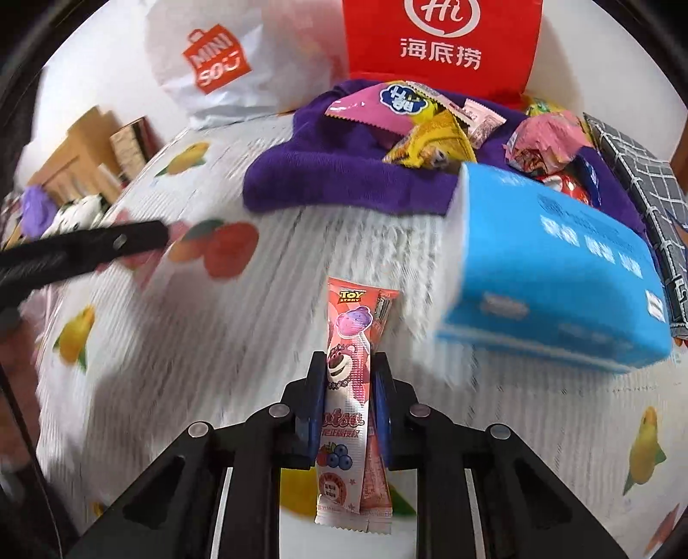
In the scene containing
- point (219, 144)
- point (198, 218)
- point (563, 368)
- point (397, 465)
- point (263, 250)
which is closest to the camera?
point (397, 465)

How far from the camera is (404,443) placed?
64 millimetres

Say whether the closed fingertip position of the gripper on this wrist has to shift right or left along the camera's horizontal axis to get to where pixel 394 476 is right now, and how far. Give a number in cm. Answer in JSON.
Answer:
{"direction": "right", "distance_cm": 2.0}

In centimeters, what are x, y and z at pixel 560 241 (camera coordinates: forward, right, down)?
(8.7, 9.3, -2.2)

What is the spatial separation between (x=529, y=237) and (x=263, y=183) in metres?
0.172

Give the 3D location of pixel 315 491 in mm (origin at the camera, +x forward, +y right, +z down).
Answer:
(95, -15, 90)

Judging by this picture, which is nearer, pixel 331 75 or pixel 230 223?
pixel 230 223

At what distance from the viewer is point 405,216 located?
0.174 m

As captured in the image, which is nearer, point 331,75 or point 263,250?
point 263,250

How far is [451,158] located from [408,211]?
4.8 centimetres

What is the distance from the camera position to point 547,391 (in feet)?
0.362

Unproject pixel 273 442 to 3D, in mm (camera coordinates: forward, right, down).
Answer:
(63, -21, 42)

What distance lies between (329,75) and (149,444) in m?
0.420

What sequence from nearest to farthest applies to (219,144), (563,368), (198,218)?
(563,368)
(198,218)
(219,144)

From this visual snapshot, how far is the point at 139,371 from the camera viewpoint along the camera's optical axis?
5.07 inches

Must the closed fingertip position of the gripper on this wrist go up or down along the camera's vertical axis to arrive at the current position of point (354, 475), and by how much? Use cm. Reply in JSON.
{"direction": "down", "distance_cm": 2.5}

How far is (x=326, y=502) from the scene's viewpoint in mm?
70

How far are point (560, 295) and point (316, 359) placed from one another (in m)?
0.101

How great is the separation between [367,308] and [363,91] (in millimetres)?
179

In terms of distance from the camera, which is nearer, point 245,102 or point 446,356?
point 446,356

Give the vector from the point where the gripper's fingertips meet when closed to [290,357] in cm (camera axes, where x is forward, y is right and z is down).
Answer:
(0.3, -3.1, -0.3)

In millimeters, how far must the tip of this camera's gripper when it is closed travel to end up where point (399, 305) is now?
42

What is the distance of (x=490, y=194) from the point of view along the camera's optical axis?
0.335 feet

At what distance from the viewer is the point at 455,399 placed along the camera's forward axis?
0.116 m

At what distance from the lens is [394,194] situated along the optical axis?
0.158 m

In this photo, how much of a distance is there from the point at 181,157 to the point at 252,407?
31.8 centimetres

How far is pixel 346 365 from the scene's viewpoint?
0.099 metres
